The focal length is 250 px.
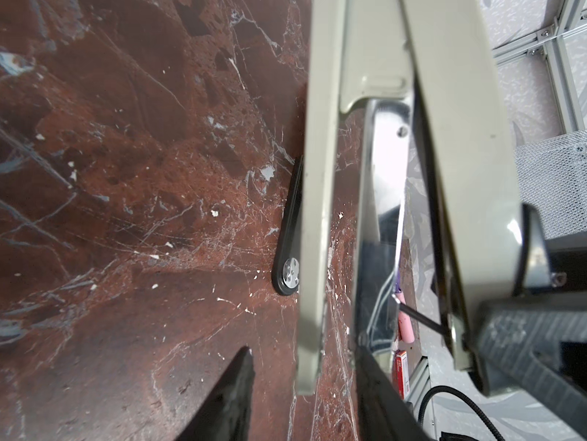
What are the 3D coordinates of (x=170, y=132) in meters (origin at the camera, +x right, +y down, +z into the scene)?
(-0.088, -0.059, 0.181)

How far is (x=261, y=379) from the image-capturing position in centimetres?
21.7

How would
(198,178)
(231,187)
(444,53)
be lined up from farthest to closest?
(231,187) > (198,178) > (444,53)

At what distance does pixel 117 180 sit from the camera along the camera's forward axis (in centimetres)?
15.2

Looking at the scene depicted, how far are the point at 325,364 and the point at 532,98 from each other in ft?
2.522

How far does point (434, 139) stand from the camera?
70mm

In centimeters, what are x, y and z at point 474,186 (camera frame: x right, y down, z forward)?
(5.3, -0.9, 7.0)

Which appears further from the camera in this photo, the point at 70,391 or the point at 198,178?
the point at 198,178

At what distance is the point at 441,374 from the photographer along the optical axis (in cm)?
65.7

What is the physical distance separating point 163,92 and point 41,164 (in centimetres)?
8.6

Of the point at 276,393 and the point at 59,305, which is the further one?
the point at 276,393

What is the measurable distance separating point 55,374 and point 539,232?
0.203 metres

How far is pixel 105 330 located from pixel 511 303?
0.183 m

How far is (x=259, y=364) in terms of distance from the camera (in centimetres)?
21.8

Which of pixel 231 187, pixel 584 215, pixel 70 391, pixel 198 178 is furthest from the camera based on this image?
pixel 584 215

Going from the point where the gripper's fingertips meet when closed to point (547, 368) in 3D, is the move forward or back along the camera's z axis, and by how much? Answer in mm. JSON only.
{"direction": "back", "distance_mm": 26}

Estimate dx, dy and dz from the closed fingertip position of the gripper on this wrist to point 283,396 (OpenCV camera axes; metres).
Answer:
(-0.013, 0.104, 0.140)

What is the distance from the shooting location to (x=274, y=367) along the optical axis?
0.230 m

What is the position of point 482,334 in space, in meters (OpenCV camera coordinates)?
(0.057, 0.032, 0.072)

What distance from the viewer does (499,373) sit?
0.076 m

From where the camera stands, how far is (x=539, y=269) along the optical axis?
7.0 centimetres

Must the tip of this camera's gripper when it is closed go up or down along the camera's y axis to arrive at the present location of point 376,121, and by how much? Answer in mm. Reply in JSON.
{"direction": "up", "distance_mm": 77}

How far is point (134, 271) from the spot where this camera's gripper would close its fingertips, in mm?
116

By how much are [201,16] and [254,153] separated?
11.4 cm

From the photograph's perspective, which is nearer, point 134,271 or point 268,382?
point 134,271

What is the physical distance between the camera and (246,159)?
9.24 inches

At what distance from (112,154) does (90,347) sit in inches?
3.91
